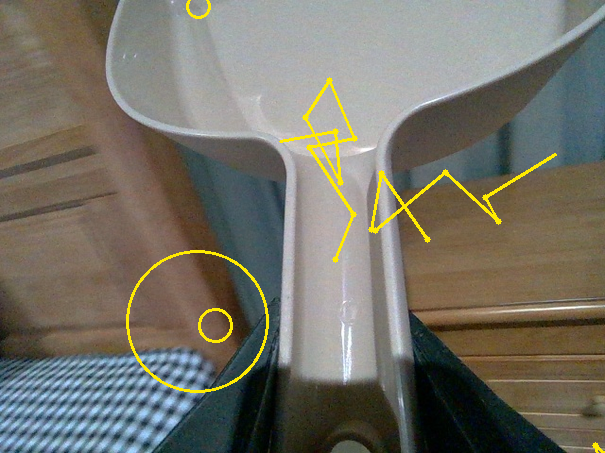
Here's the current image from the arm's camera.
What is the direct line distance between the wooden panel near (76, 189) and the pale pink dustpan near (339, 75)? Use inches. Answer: 16.8 inches.
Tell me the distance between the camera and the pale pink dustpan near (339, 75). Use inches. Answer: 7.3 inches.
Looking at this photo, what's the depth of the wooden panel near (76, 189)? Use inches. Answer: 18.9 inches.
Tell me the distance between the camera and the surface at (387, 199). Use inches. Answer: 3.5 inches.
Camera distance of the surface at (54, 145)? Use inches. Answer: 17.9 inches.
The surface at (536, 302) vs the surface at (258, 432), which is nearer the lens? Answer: The surface at (258, 432).
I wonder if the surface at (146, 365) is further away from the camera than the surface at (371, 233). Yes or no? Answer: Yes.
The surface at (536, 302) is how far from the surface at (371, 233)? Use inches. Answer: 18.3 inches.
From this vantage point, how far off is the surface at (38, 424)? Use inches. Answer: 19.4 inches.
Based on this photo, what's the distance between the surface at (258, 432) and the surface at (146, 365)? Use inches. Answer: 21.9 inches.
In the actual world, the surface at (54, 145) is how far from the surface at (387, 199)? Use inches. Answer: 19.5 inches.
